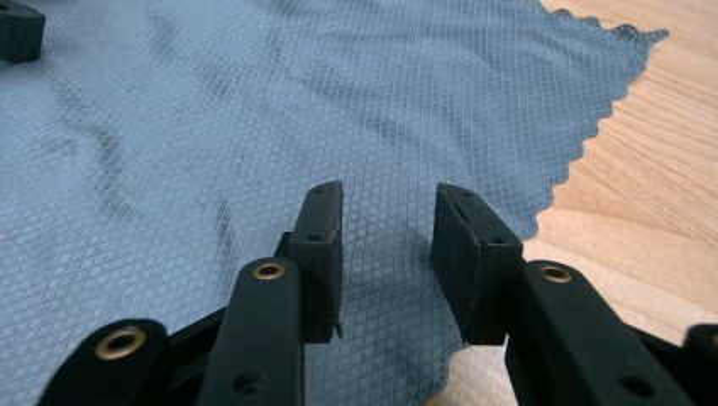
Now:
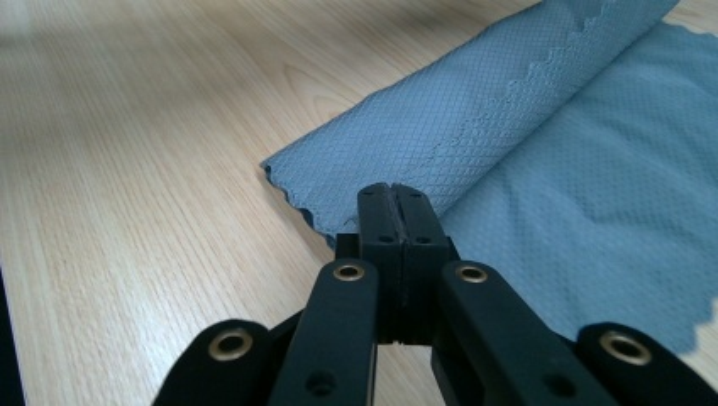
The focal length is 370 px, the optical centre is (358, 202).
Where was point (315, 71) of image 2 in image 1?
out of view
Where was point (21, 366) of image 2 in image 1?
out of view
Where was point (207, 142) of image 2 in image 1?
out of view
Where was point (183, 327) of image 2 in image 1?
out of view
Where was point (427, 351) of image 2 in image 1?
on the gripper
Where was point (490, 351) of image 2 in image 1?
on the gripper
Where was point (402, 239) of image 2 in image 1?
on the gripper
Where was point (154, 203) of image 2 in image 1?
out of view
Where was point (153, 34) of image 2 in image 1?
out of view
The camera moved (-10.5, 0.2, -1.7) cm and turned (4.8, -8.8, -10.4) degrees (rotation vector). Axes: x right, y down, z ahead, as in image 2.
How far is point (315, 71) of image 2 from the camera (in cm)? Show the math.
In image 1: out of view, so can't triangulate
Depth by eye ≈ 19.2 cm
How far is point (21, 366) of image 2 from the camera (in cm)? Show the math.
In image 1: out of view, so can't triangulate
Depth by eye ≈ 11.0 cm
